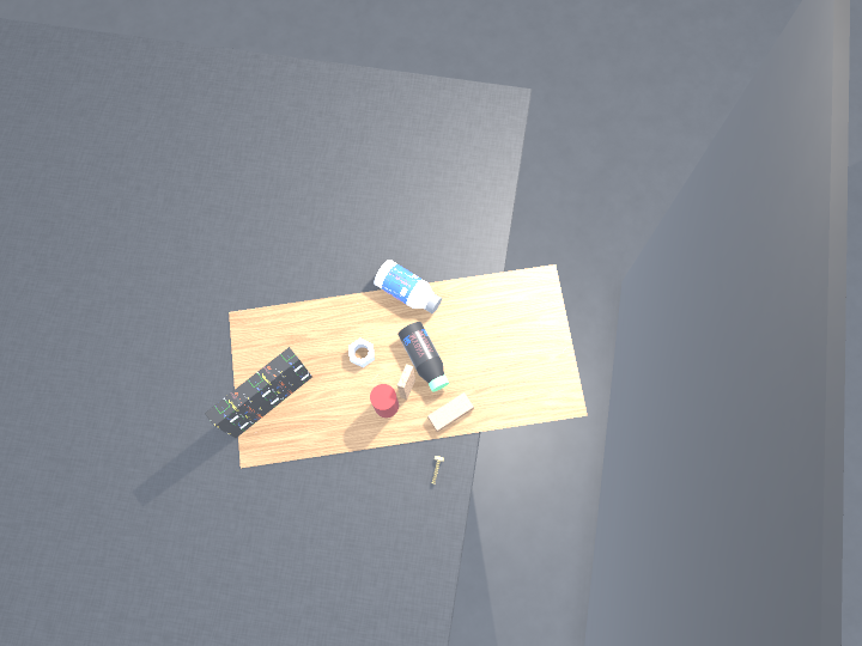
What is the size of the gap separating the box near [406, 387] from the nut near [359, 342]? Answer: 2.5 in
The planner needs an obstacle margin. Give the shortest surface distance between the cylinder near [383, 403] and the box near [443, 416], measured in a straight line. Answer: 1.9 in
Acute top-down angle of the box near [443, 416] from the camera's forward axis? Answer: 61°
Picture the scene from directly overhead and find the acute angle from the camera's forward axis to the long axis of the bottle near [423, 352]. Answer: 23°
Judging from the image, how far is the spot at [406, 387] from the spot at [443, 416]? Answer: 3.4 in
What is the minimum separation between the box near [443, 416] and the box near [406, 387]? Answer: 1.7 in
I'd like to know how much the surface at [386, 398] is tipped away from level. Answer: 1°
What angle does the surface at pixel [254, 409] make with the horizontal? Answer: 90°
